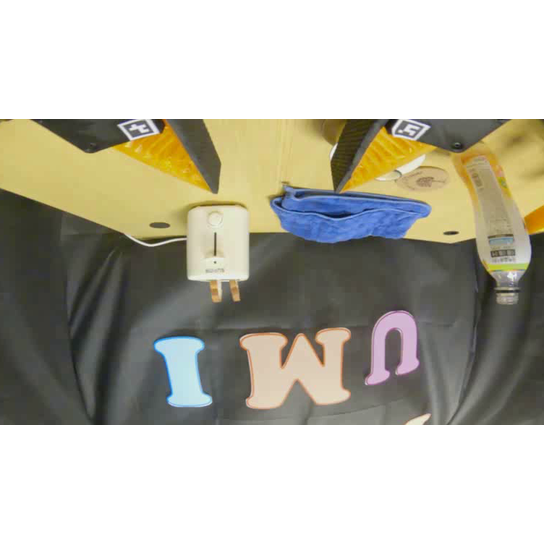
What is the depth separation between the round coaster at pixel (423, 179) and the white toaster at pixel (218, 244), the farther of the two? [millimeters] 142
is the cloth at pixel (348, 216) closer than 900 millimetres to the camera Yes.
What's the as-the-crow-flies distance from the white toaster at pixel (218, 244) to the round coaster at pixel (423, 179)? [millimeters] 368
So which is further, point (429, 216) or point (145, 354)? point (145, 354)
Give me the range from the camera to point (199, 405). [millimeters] 666
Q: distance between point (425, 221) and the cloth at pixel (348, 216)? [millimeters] 280
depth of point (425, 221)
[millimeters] 502
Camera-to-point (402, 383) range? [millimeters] 776
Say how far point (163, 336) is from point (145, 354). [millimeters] 97
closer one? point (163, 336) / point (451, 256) point (163, 336)
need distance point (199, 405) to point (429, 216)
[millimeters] 964
